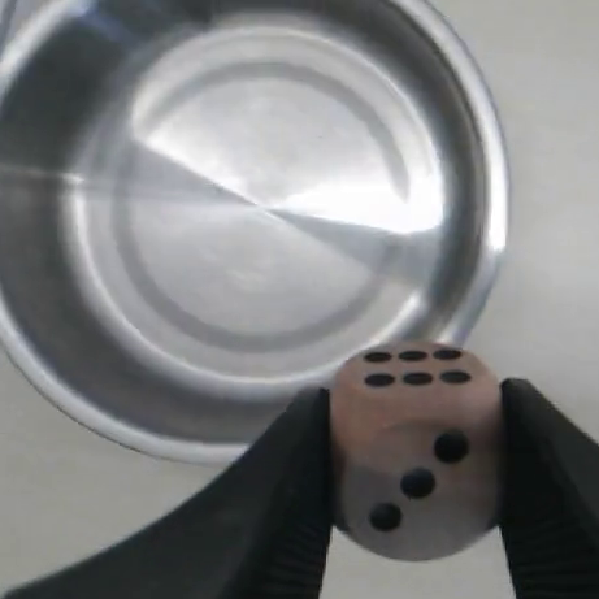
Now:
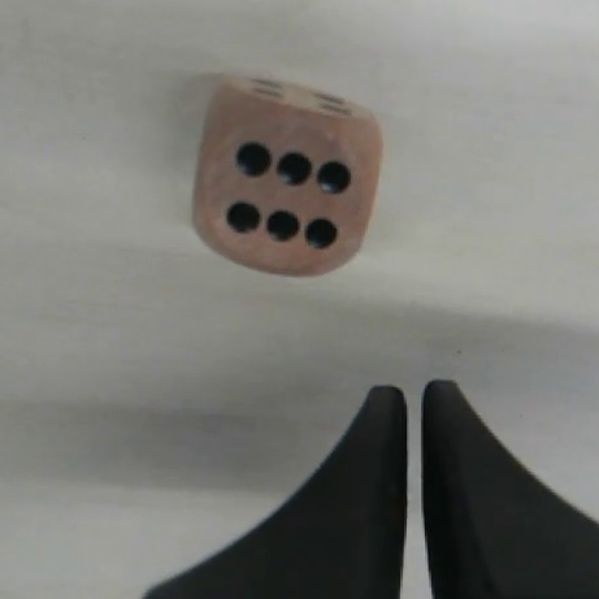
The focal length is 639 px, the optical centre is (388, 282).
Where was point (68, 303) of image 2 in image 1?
out of view
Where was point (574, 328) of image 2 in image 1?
out of view
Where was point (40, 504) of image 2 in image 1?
out of view
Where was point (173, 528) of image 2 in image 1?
out of view
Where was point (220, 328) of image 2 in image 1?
out of view
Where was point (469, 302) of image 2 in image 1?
out of view
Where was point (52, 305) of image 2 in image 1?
out of view
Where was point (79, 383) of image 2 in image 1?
out of view
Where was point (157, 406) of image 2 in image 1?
out of view
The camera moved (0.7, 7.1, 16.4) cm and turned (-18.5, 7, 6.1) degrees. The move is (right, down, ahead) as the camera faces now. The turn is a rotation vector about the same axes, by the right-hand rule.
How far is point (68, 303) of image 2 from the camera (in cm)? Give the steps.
Same point in image 1: out of view, so can't triangulate
Depth by eye ≈ 13.2 cm
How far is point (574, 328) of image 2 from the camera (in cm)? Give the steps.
Same point in image 1: out of view, so can't triangulate
Depth by eye ≈ 15.4 cm
